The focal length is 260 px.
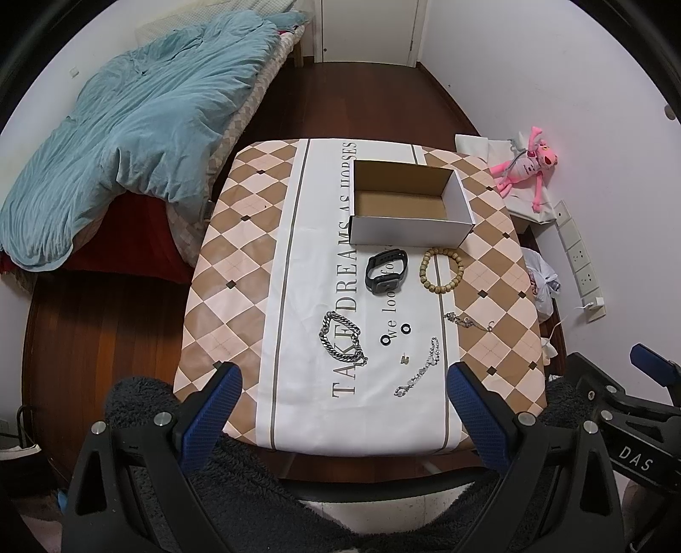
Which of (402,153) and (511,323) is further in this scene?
(402,153)

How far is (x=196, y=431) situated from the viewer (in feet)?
0.217

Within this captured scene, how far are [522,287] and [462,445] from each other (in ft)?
0.892

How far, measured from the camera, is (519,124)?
776mm

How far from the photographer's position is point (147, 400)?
0.248 meters

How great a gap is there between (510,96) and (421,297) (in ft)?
3.891

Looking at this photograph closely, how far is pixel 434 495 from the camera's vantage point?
0.875ft

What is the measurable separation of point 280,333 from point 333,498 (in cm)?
24.4

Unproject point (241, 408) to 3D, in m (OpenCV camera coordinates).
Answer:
(-0.129, 0.154, 0.296)

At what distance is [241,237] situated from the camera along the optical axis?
15.52 inches

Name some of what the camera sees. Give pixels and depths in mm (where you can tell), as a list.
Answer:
- watch [385, 271]
- tablecloth lettering [346, 296]: 360 mm
- desk [238, 272]: 369 mm
- open box [411, 228]: 347 mm

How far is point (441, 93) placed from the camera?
142.3 cm

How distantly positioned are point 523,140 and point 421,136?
596 millimetres

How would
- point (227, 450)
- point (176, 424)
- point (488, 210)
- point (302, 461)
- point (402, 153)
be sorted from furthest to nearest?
point (302, 461) > point (402, 153) > point (488, 210) > point (227, 450) > point (176, 424)

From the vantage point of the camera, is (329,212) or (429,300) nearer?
(429,300)

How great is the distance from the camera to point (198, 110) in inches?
15.00

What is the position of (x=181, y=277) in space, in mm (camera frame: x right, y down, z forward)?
(-430, -30, 606)

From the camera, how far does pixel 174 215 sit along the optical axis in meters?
0.440
